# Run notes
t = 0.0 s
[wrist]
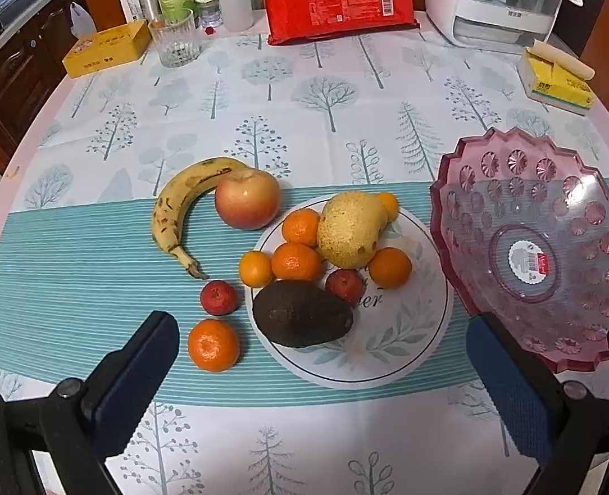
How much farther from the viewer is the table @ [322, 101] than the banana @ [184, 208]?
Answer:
9.5 centimetres
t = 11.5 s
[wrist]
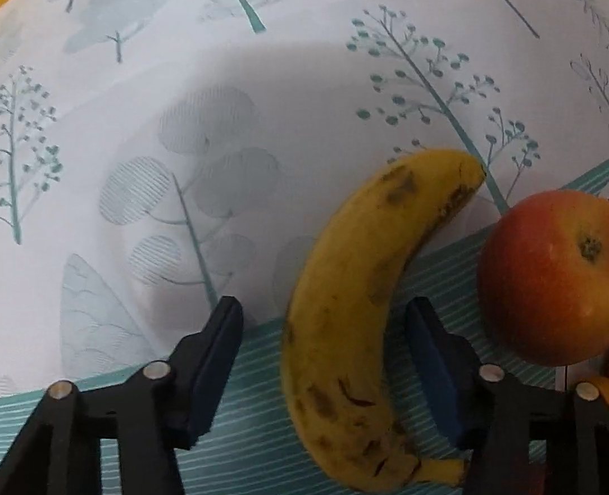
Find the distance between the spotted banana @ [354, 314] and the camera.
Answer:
10.0 centimetres
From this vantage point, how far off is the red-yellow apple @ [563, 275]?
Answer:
7.8 centimetres
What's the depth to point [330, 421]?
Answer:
9.5 centimetres
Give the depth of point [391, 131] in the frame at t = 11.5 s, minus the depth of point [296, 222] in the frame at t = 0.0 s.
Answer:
-18.5 centimetres
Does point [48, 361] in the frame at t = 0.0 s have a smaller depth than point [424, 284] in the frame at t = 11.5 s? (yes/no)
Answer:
no
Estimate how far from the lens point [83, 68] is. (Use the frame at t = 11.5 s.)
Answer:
15.0 centimetres
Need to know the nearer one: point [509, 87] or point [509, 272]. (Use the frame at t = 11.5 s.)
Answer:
point [509, 272]
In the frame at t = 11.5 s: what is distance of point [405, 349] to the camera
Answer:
12.6 centimetres
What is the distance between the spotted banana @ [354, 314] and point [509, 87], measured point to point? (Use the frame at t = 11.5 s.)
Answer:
14.3 centimetres
